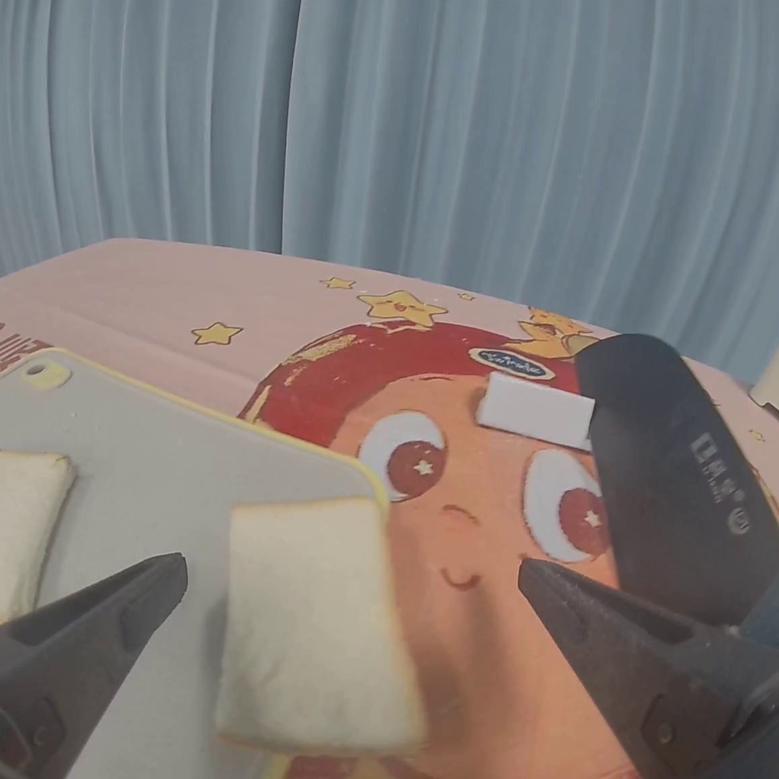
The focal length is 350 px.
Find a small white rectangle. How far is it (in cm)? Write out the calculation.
Position in the image: (536, 408)
Edge pixels: (531, 438), (544, 386)
Apparent span = sqrt((544 - 531)^2 + (438 - 386)^2) = 54 px
True span ≈ 2.8 cm
Distance from the camera = focal length * true span / apparent span = 350 * 2.8 / 54 = 18.1 cm
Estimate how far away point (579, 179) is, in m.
0.627
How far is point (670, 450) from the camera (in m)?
0.108
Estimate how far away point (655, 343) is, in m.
0.135
